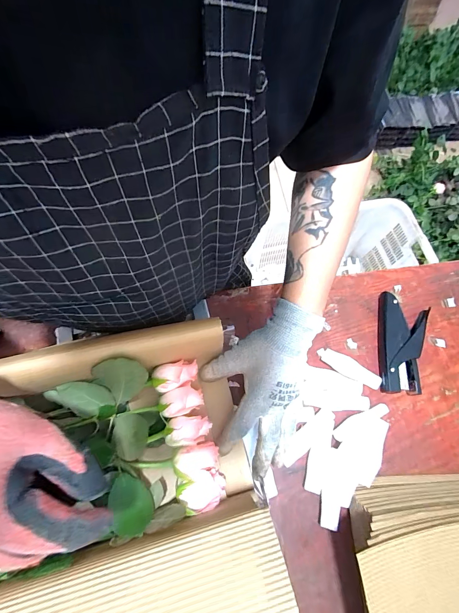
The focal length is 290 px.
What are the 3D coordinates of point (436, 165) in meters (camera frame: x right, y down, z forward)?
(1.046, -0.711, 1.473)

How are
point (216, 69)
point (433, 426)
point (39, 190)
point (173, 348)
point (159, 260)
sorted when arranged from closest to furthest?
point (216, 69) < point (39, 190) < point (159, 260) < point (173, 348) < point (433, 426)

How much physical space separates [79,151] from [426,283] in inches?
21.51

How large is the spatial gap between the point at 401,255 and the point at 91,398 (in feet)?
4.161

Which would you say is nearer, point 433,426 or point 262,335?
point 262,335

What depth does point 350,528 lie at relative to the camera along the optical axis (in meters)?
0.362

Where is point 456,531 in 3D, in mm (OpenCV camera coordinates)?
(236, 234, 303)

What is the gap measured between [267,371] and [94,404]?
0.584 feet

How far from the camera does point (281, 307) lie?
299mm

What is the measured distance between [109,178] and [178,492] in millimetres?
268

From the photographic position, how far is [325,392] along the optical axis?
0.417 meters

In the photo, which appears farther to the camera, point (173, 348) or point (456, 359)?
point (456, 359)

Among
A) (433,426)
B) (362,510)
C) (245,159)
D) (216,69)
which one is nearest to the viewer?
(216,69)

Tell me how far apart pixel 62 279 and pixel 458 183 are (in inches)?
73.32

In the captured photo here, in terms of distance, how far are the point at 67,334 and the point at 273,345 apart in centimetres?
30.8

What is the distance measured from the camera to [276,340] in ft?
0.953

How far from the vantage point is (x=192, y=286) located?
282 millimetres

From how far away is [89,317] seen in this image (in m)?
0.268

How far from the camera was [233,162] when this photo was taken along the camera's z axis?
0.573 feet

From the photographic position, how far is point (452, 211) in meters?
1.437

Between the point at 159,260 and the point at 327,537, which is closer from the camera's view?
the point at 159,260

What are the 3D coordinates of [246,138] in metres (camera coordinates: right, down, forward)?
(0.010, -0.095, 0.165)

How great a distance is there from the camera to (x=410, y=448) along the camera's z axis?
0.403 metres
